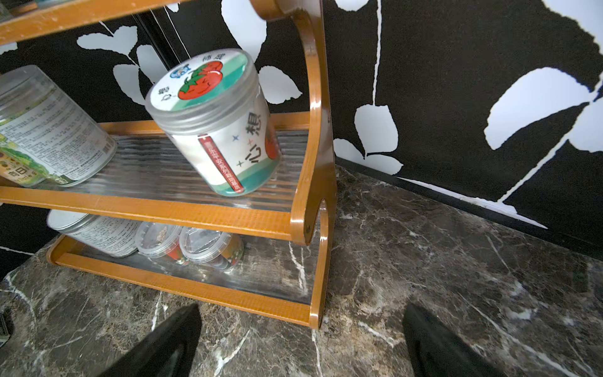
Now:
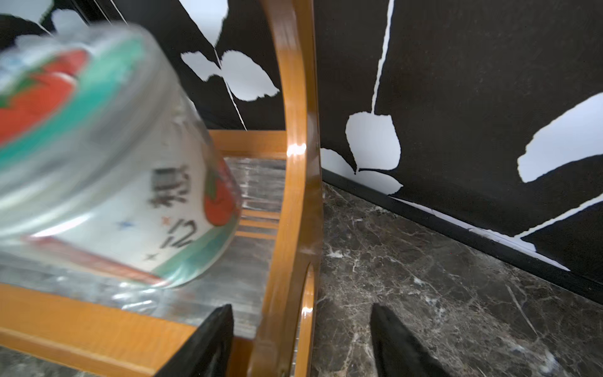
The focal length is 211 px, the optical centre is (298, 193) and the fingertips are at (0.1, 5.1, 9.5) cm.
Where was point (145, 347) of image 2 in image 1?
[233, 218]
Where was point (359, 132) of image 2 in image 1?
[365, 121]
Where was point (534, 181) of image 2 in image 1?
[500, 148]
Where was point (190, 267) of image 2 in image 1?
[254, 180]
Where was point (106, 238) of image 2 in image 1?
[227, 144]
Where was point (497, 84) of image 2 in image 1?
[457, 75]
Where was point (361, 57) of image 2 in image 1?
[361, 63]
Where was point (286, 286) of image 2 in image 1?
[308, 180]
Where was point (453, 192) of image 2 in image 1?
[442, 165]
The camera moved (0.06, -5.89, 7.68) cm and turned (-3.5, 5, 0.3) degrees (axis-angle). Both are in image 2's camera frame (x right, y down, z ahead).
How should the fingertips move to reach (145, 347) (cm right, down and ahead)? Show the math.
Same point in image 1: (233, 218)
Lens distortion: small
With the camera's turn undone = (233, 218) rotated by (3.5, -5, -0.3) degrees = (213, 206)
Shift in y = 206 − 347 = -141 px
Pixels from centre = 206 − 193 = 13 px
Depth = (focal length × move down − pixels from centre × move ahead) / shift = (211 × (-5.89) − 13 × 7.68) / (-141) = (-1242.79 − 99.84) / (-141) = -1342.63 / (-141) = 9.5 cm
Right of the camera ≈ -6.9 cm
Down from the camera ≈ 6.5 cm
From the fingertips = (right, down, depth) − fingertips = (-6.9, 6.5, 9.5) − (0.1, 5.1, 9.5) = (-7.0, 1.4, 0.0) cm
If I closed now, would that point be between the fingertips? no
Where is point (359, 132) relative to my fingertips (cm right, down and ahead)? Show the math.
Same point in image 1: (365, 121)
Lens distortion: small, but non-square pixels can throw off triangulation
Depth ≈ 27.1 cm
Right of the camera ≈ 7.8 cm
Down from the camera ≈ -7.3 cm
From the fingertips = (right, down, depth) − fingertips = (7.8, -7.3, 27.1) − (0.1, 5.1, 9.5) = (7.7, -12.4, 17.6) cm
If I closed now, would that point be between the fingertips? no
